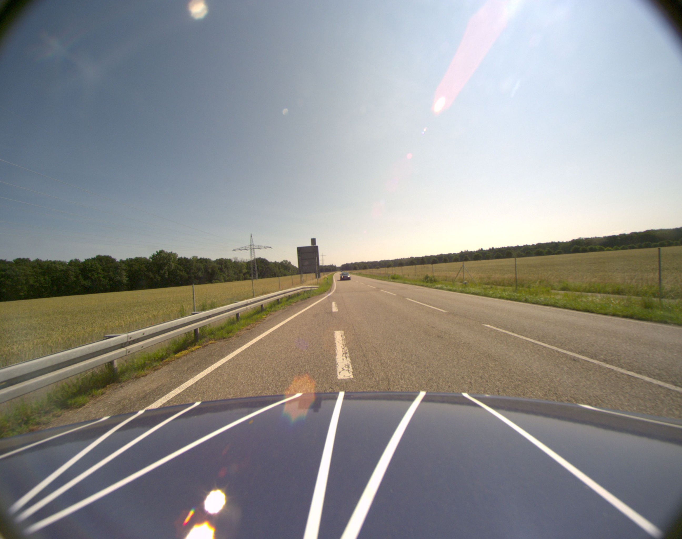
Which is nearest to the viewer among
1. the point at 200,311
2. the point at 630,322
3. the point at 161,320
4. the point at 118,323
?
the point at 630,322

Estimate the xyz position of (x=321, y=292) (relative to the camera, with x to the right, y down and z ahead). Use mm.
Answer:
(-1581, 1582, 18308)

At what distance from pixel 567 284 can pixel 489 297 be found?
7.95m

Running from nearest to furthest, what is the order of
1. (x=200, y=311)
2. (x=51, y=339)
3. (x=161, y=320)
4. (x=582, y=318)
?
(x=582, y=318) → (x=51, y=339) → (x=161, y=320) → (x=200, y=311)

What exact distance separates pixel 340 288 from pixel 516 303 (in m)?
14.6

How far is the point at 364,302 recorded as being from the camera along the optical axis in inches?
560

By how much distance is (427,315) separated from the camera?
9611mm

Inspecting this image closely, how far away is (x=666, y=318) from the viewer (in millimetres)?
7090

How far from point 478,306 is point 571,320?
3707mm

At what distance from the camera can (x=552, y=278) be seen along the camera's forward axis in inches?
778

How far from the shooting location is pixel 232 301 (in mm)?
23805

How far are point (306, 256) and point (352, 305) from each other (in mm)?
17719

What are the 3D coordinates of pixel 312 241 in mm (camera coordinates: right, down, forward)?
(-3734, -3833, 29602)

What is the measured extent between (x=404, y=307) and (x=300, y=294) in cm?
717

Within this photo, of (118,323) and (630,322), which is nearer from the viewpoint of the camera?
(630,322)

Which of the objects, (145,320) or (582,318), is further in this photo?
(145,320)

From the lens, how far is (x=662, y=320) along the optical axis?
7035 millimetres

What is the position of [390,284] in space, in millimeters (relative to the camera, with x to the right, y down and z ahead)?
(5974, 1575, 30013)

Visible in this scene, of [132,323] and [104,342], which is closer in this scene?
[104,342]

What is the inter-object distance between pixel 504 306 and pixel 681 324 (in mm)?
4856

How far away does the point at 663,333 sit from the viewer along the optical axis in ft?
19.3

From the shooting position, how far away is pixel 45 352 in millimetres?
8686

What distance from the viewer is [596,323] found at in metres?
7.33
